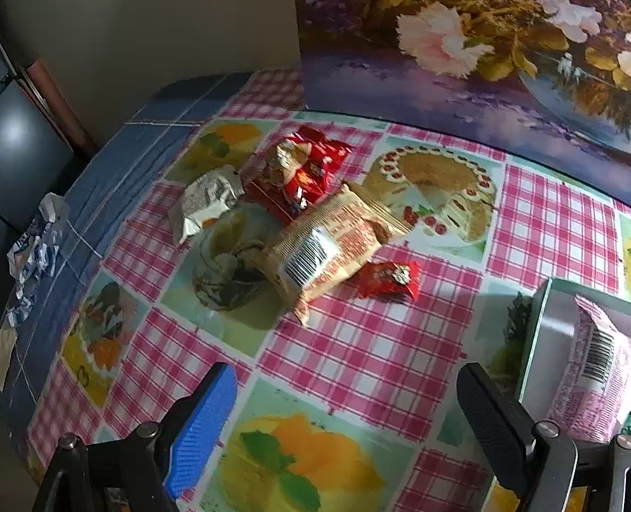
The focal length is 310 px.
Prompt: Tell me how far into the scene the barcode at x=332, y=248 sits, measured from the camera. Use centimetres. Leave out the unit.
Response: 20.0

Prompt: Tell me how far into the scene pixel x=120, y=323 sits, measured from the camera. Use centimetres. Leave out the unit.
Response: 25.4

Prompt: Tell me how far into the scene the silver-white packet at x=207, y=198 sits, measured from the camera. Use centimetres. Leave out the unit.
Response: 27.6

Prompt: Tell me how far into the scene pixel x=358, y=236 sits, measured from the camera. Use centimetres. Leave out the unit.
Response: 20.1

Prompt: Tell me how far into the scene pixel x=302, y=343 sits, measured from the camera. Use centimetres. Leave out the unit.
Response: 20.3

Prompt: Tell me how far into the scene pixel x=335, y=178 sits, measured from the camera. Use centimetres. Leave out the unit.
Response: 27.3

